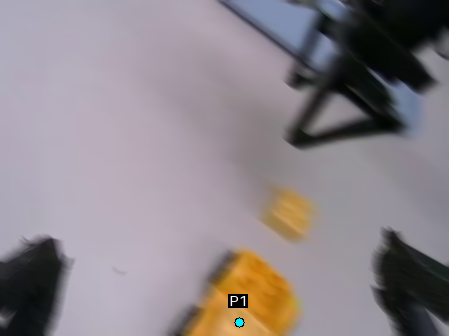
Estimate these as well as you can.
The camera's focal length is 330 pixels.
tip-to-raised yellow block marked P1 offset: right by 13 mm; down by 111 mm; forward by 55 mm
